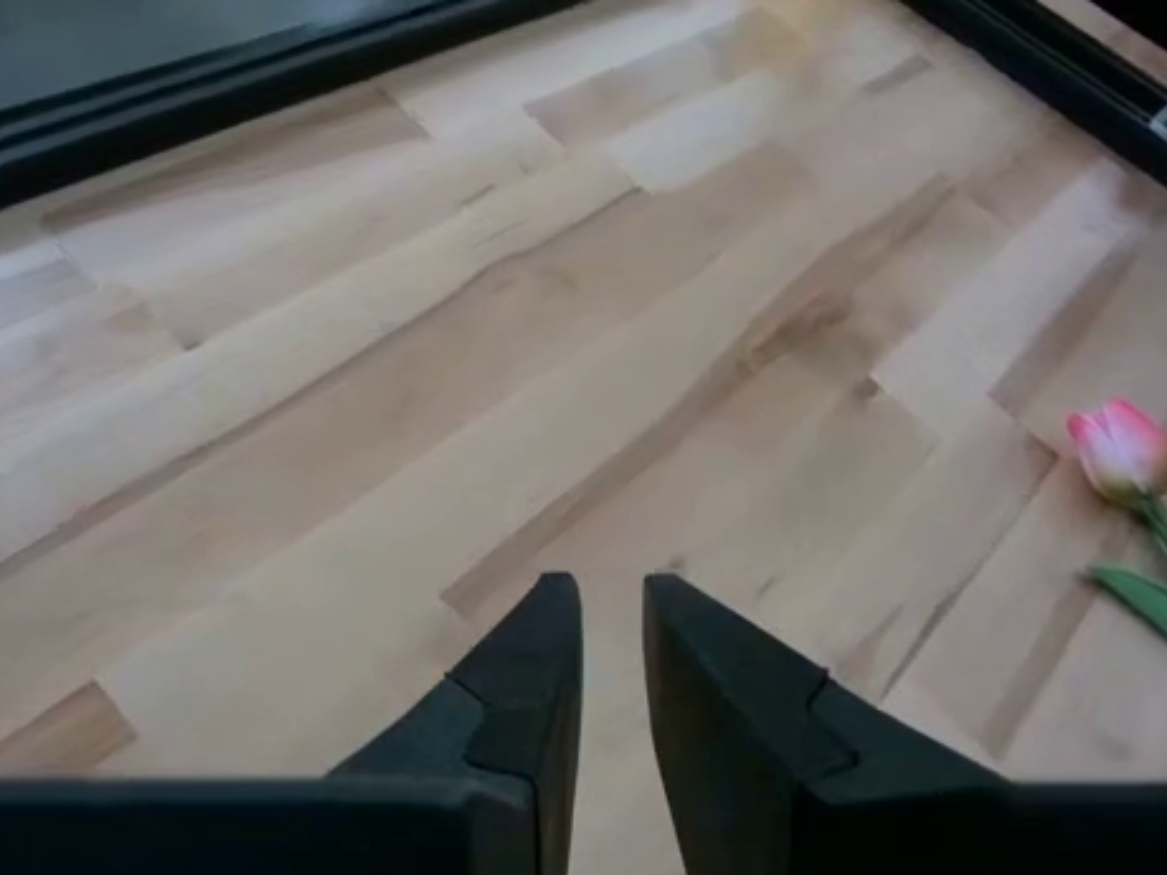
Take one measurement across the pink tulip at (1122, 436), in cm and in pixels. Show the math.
Physical span ≈ 4.2 cm
Edge pixels: (1109, 402), (1145, 495)
Span in the image = √((1145 - 1109)² + (495 - 402)²) = 100 px
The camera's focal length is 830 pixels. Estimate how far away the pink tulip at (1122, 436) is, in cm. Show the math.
Depth = focal length · physical span / span in the image = 830 · 4.2 / 100 = 34.9 cm
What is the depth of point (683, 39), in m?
0.486
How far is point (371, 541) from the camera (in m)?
0.280
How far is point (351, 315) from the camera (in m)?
0.328
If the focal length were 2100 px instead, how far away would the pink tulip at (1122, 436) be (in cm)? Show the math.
Depth = focal length · physical span / span in the image = 2100 · 4.2 / 100 = 88.2 cm
